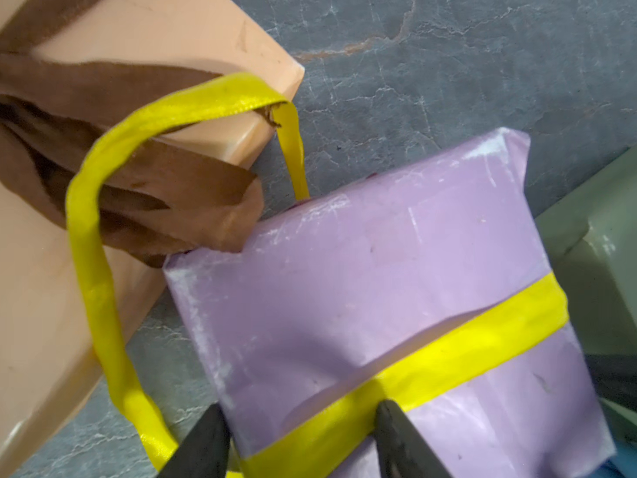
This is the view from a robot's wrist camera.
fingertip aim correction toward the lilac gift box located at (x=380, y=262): right: 1.1 inches; up: 1.7 inches
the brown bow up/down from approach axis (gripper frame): up: 3.3 inches
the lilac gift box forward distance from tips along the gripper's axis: 0.8 inches
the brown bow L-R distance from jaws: left: 3.0 inches
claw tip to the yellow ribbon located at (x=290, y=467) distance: 0.6 inches
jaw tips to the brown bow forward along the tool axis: 1.2 inches
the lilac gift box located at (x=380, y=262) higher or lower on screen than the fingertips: higher
